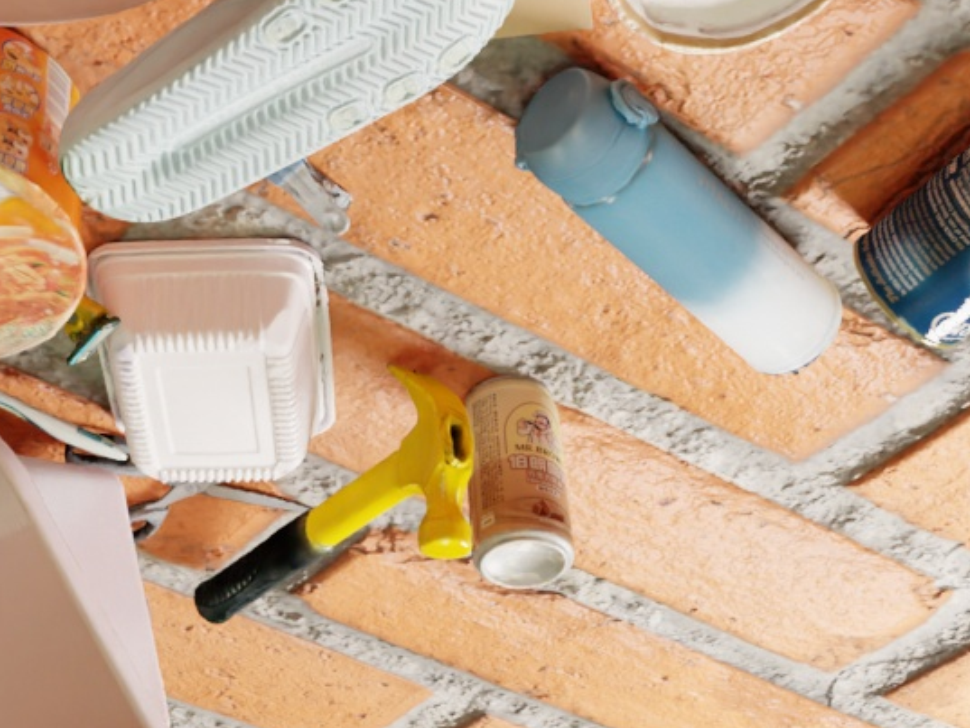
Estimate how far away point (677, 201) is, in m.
0.825
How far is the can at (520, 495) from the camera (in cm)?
97.6
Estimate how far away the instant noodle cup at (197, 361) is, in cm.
96.0
